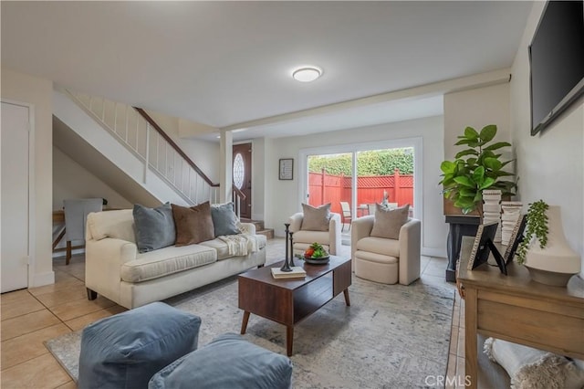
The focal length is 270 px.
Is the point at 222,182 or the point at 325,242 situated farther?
the point at 222,182

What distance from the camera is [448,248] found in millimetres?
3238

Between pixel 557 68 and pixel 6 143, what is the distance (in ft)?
14.8

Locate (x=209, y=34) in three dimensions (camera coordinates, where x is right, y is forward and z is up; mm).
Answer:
(-668, 2184, 1296)

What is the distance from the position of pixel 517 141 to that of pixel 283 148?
4.54 metres

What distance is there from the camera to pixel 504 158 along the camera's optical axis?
2797 mm

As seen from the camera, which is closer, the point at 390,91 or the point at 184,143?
the point at 390,91

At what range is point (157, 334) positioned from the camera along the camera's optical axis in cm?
134

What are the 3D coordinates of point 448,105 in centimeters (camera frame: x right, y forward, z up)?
(183, 315, 104)

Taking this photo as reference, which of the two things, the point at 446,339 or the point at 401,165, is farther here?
the point at 401,165

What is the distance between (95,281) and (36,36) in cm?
217

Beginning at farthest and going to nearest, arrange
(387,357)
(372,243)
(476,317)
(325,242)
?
(325,242)
(372,243)
(387,357)
(476,317)

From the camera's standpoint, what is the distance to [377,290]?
2.95 meters

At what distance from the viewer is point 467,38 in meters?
2.22

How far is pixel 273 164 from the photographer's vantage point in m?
6.46

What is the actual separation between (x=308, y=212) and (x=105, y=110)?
13.5ft

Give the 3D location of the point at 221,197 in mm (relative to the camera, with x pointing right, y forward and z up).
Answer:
(-1384, 5281, -63)

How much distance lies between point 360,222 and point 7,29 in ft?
12.8

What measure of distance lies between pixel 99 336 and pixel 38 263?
99.4 inches

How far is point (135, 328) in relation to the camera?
1.35m

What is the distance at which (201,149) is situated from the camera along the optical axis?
6926 mm

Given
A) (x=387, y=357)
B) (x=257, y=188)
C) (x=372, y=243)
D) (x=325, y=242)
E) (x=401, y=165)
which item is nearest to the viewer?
(x=387, y=357)

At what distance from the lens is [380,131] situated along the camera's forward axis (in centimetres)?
501
